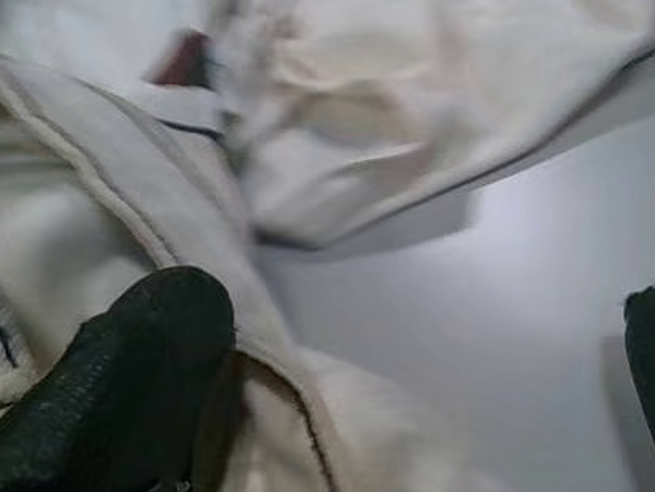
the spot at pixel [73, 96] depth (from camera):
13.2 centimeters
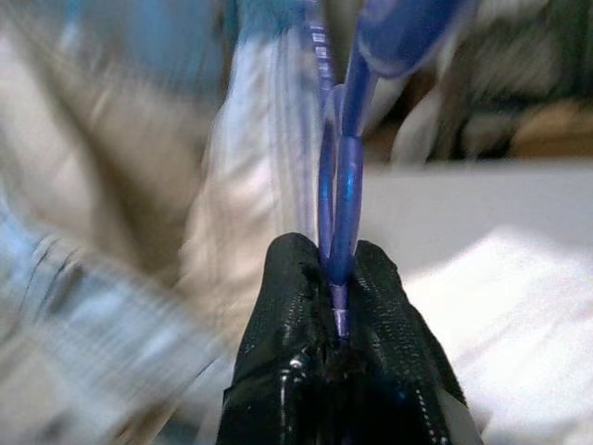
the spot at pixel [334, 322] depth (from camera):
6.9 centimeters
